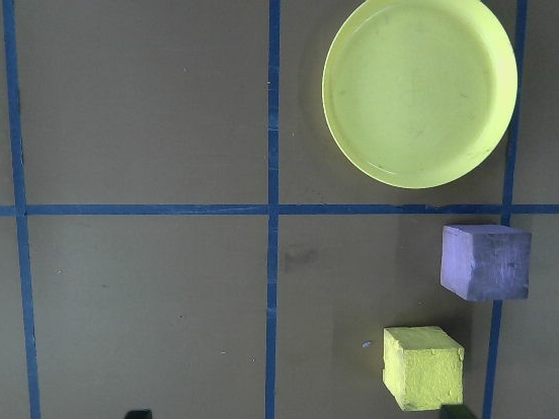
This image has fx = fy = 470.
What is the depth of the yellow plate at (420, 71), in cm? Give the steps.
Real size ≈ 18.5 cm
Edge pixels: (322, 94), (515, 94)
Apparent size = 515 - 322 = 193 px
Distance = focal length · real size / apparent size = 470 · 18.5 / 193 = 45.1 cm
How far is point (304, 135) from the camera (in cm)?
45.4
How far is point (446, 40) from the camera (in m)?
0.444
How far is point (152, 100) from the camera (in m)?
0.442
